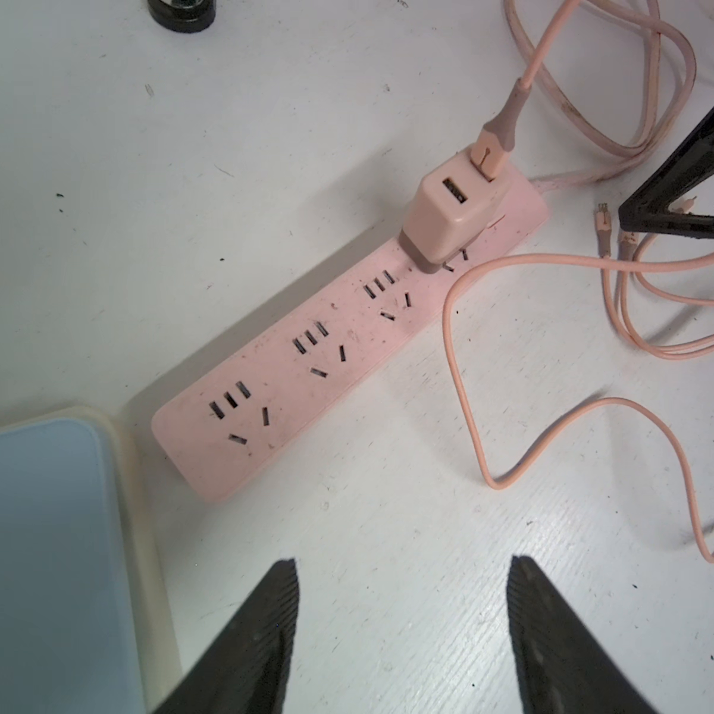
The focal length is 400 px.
Q: Moving a pointer leftward across the image, is the pink charger at [452, 217] reached after the pink power strip at [337, 345]?
A: no
Q: Is it accurate to tell a viewer of this photo that the pink charger at [452, 217] sits on the left side of the pink power strip at [337, 345]?
A: no
Q: If this photo were turned upside down, which would then appear higher in it: the pink power strip at [337, 345] or the pink charger at [452, 217]?
A: the pink power strip
